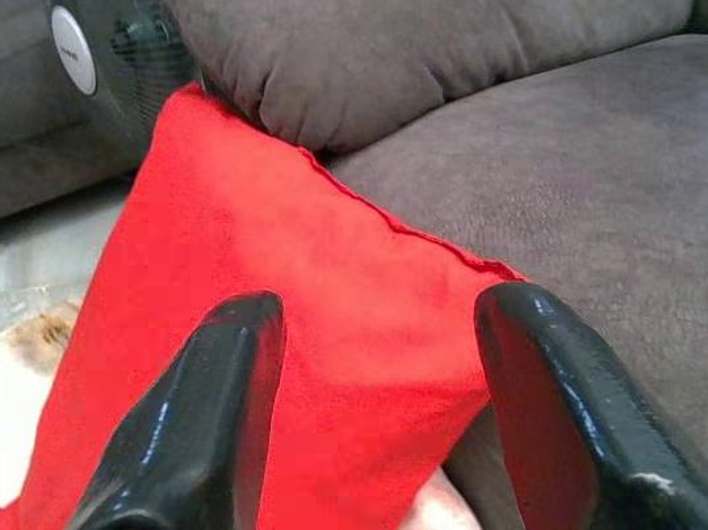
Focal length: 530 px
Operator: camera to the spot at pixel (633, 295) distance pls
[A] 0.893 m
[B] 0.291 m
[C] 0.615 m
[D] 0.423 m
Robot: B
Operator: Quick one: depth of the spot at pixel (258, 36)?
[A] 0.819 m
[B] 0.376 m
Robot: B
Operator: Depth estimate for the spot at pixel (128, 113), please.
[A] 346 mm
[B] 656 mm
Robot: B
